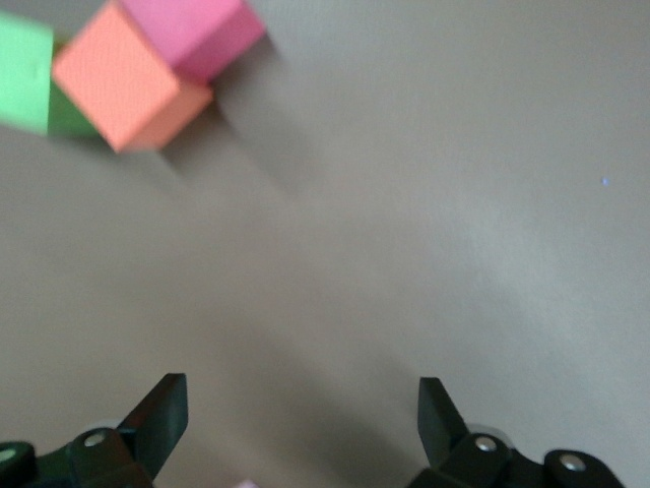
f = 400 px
(1) How far laterally do the gripper fingers have to travel to be aligned with the orange block at [127, 85]?
[A] left: 11 cm
[B] right: 11 cm
Solution: [A] left: 11 cm
(2) How far should the fingers shift up or down, in the wrist frame, to be in line with the orange block at [127, 85]?
[A] up: 15 cm
[B] down: 15 cm
Solution: [A] up: 15 cm
(3) Robot, how far forward along the gripper's pointing direction is the orange block at [127, 85] from your fingertips?
[A] 44 cm
[B] 15 cm
[C] 26 cm
[D] 9 cm
Solution: [D] 9 cm
